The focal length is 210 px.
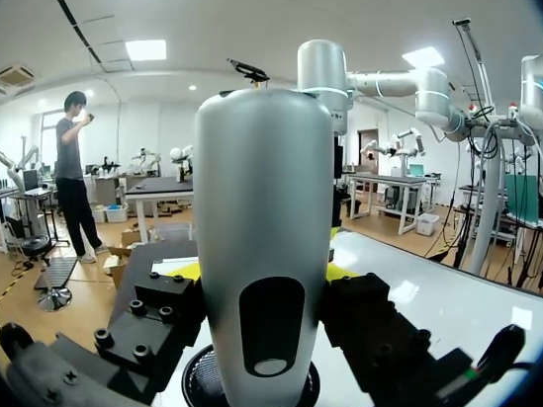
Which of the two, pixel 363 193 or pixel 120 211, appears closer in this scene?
pixel 120 211

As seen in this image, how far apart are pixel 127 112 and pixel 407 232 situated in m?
6.072

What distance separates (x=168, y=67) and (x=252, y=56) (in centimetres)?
145.9

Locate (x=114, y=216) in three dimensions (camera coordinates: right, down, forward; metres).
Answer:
(-2.547, 0.273, 2.703)

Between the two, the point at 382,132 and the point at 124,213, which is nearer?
the point at 124,213

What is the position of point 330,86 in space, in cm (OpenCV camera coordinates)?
(10.5, -20.0, 31.0)

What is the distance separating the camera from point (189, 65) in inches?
107.97

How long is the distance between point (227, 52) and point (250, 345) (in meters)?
3.388

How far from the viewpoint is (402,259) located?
0.431 meters

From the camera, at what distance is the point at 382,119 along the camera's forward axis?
5.273 metres

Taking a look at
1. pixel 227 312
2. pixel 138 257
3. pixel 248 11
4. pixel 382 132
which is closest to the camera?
pixel 227 312

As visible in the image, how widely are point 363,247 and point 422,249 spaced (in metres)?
2.222

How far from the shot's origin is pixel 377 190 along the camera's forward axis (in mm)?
5499

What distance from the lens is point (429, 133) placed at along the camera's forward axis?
408.6 cm

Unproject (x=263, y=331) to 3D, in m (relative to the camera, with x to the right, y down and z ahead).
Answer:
(-0.003, 0.053, 0.075)

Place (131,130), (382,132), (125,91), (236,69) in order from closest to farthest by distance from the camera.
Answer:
(236,69) < (125,91) < (131,130) < (382,132)

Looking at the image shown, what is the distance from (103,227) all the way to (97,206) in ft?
2.007

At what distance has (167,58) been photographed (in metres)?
2.364

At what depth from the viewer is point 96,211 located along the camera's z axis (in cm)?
253.6

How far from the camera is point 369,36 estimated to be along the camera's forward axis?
5.836 feet

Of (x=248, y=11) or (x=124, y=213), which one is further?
(x=124, y=213)

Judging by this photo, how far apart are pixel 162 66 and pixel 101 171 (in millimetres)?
2239

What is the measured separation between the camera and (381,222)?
3156mm
